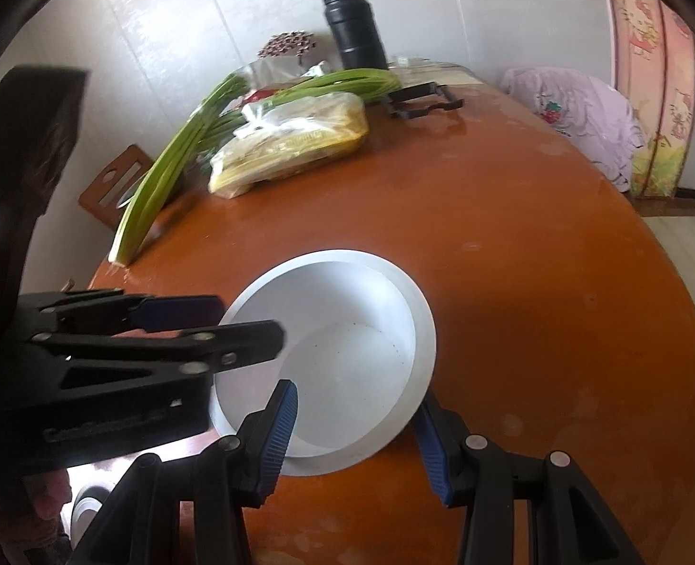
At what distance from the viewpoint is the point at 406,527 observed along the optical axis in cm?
9.9

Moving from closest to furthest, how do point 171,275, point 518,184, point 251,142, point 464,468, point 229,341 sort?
point 464,468 < point 229,341 < point 518,184 < point 171,275 < point 251,142

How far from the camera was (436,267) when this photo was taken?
0.194m

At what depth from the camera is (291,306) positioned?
15.6 cm

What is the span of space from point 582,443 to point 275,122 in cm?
44.6

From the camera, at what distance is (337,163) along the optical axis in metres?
0.338

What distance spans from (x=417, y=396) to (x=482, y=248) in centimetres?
14.1

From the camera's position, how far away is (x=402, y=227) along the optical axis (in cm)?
22.9

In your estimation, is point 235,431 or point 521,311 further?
point 521,311

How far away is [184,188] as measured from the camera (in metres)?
0.490

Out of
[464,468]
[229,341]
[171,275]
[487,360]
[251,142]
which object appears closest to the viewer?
[464,468]

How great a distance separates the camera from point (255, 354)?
0.116m

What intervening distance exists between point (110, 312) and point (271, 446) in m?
0.106

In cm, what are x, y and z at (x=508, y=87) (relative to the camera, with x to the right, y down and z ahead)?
(55.2, -70.5, 74.2)

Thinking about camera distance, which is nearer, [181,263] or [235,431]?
[235,431]

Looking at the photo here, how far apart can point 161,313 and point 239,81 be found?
1.727 ft

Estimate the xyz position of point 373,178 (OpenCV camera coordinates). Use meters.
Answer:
(0.026, -0.110, 0.292)

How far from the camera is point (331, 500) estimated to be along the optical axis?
0.386ft

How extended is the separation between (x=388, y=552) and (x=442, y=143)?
381 millimetres

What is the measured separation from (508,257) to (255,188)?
31.6 centimetres

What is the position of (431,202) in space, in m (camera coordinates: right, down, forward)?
(0.072, -0.071, 0.242)

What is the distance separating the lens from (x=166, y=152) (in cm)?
37.3

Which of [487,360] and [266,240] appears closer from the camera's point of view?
[487,360]
